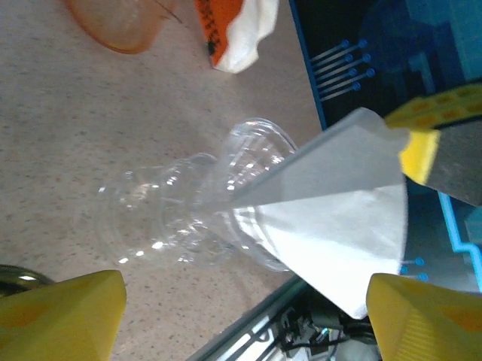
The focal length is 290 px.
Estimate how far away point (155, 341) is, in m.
0.29
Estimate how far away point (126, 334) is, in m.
0.27
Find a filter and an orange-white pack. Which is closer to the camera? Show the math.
Filter: pixel (339, 218), depth ≈ 17.1 cm
Orange-white pack: pixel (233, 30), depth ≈ 40.7 cm
Compare the depths: 17.1 < 40.7
Closer to the camera: filter
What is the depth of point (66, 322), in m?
0.07
